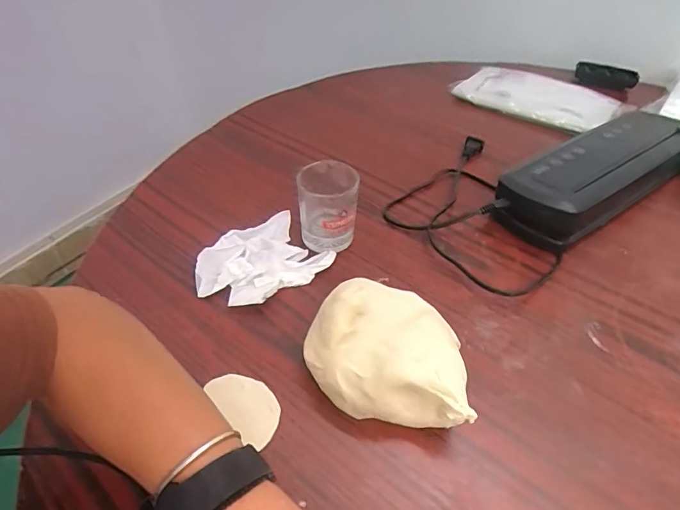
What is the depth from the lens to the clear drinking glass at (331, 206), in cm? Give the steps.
Edges: (328, 159), (328, 250)
Real size parallel to the image plane ≈ 10.0 cm
Size in pixels = 250 - 159 = 91 px
Focal length ≈ 440 px
Distance = focal length * real size / size in pixels = 440 * 10.0 / 91 = 48.4 cm
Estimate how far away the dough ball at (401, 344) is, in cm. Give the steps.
Edges: (303, 357), (462, 357)
Real size parallel to the image plane ≈ 13.6 cm
Size in pixels = 462 - 303 = 159 px
Distance = focal length * real size / size in pixels = 440 * 13.6 / 159 = 37.6 cm
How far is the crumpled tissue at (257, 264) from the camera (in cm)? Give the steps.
Edges: (197, 294), (336, 254)
Real size parallel to the image plane ≈ 15.7 cm
Size in pixels = sqrt((336 - 197)^2 + (294 - 254)^2) = 145 px
Distance = focal length * real size / size in pixels = 440 * 15.7 / 145 = 47.6 cm
